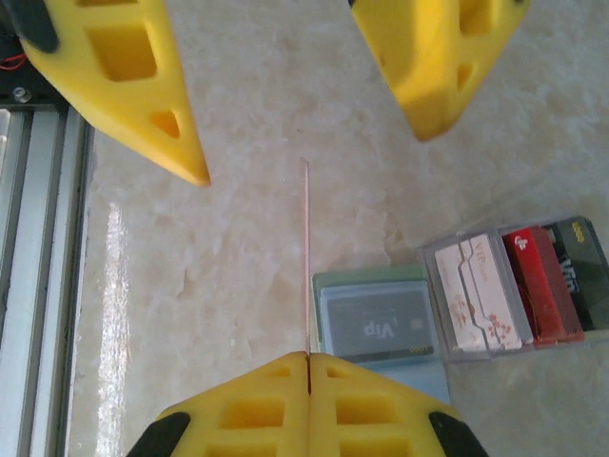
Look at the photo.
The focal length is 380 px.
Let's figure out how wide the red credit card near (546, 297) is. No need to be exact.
Approximately 3cm

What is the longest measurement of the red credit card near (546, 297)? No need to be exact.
Approximately 9cm

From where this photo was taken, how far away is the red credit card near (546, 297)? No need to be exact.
Approximately 28cm

